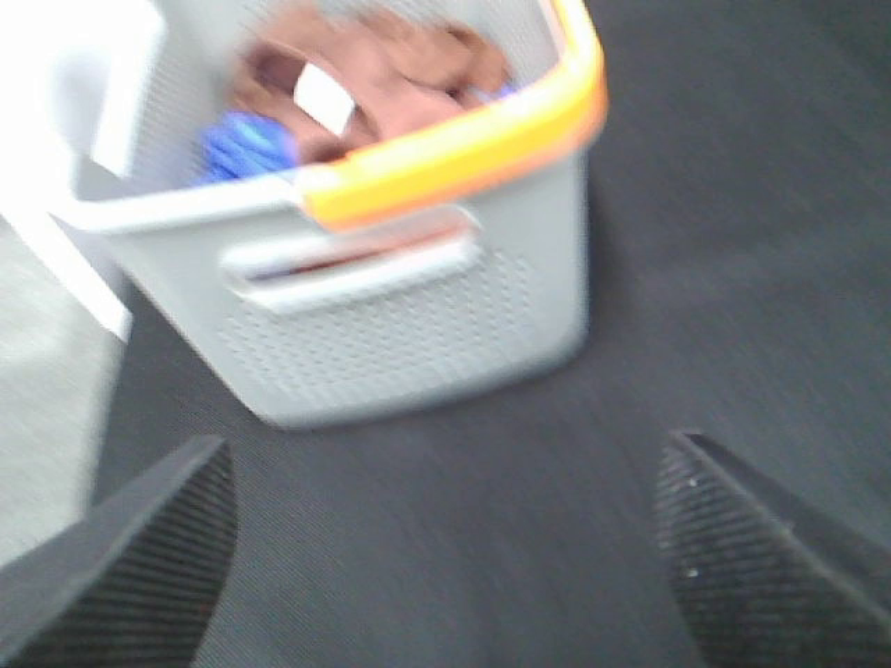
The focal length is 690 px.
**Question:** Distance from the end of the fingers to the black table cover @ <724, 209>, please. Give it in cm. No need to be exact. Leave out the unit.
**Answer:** 44

